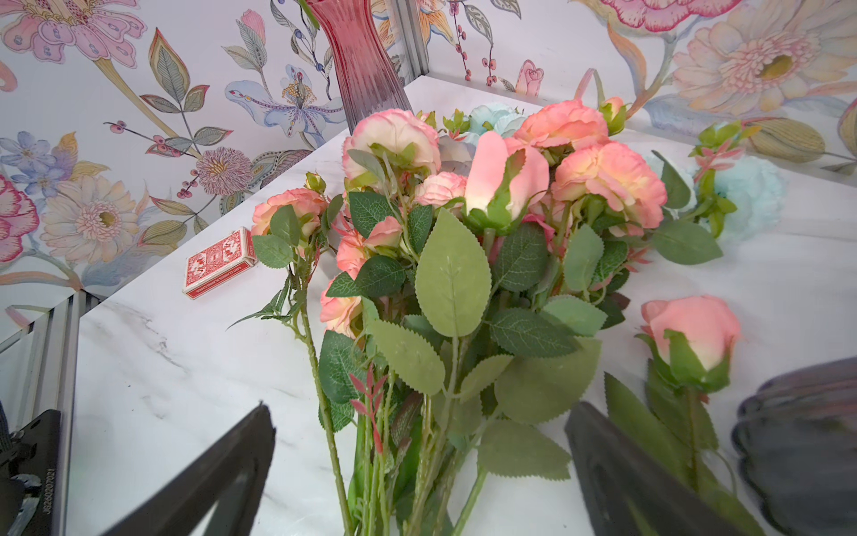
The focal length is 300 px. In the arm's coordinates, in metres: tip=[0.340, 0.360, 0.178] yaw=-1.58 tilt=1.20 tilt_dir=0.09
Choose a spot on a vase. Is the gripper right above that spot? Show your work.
Vase: at (370, 86)
Spot straight below the gripper: (473, 489)
Offset right in the picture: about -0.072 m
Offset up in the picture: about 0.375 m
Picture right, in the arm's axes = (cos(yaw), sin(yaw)) = (cos(-1.58), sin(-1.58)) = (-0.009, -1.000)
Picture up, in the arm's axes = (-sin(yaw), cos(yaw)) = (1.000, -0.009)
Move = offset right * picture right + offset up * picture up = -0.072 * (-0.009, -1.000) + 0.375 * (1.000, -0.009) = (0.376, 0.069) m
Target = tip + move = (0.340, 0.360) + (0.376, 0.069) = (0.716, 0.429) m
Length of the move = sqrt(0.376^2 + 0.069^2) = 0.382 m
Lined up (within 0.02 m)? 0.382 >= 0.02, so no
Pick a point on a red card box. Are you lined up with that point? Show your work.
Red card box: at (215, 265)
Spot straight below the gripper: (473, 489)
Offset right in the picture: about -0.319 m
Offset up in the picture: about 0.233 m
Picture right, in the arm's axes = (cos(yaw), sin(yaw)) = (cos(-1.58), sin(-1.58)) = (-0.009, -1.000)
Picture up, in the arm's axes = (-sin(yaw), cos(yaw)) = (1.000, -0.009)
Move = offset right * picture right + offset up * picture up = -0.319 * (-0.009, -1.000) + 0.233 * (1.000, -0.009) = (0.236, 0.317) m
Target = tip + move = (0.340, 0.360) + (0.236, 0.317) = (0.576, 0.677) m
Length of the move = sqrt(0.236^2 + 0.317^2) = 0.395 m
Lined up (within 0.02 m)? 0.395 >= 0.02, so no
